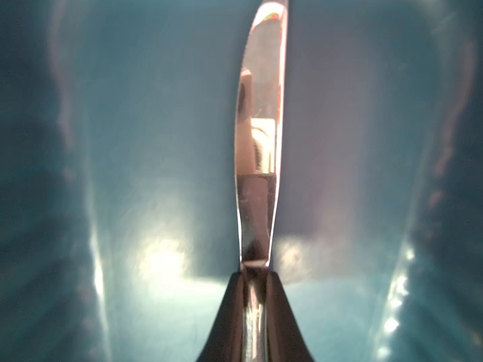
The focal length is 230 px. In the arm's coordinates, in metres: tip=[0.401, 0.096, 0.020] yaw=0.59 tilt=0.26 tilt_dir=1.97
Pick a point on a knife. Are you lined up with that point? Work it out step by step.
Knife: pixel (259, 119)
Where the gripper would land: (253, 286)
Gap right in the picture ≈ 0.003 m
Gap up in the picture ≈ 0.065 m
Picture right, in the arm's axes = (cos(yaw), sin(yaw)) = (cos(0.59), sin(0.59)) = (0.831, 0.556)
Picture up, in the arm's axes = (-sin(yaw), cos(yaw)) = (-0.556, 0.831)
Move = gap right * picture right + gap up * picture up = 0.003 * (0.831, 0.556) + 0.065 * (-0.556, 0.831) = (-0.034, 0.056) m
Target = tip + move = (0.401, 0.096) + (-0.034, 0.056) = (0.367, 0.152) m
Distance to move = sqrt((-0.034)^2 + 0.056^2) = 0.066 m
Lined up (within 0.02 m)? 0.066 >= 0.02, so no
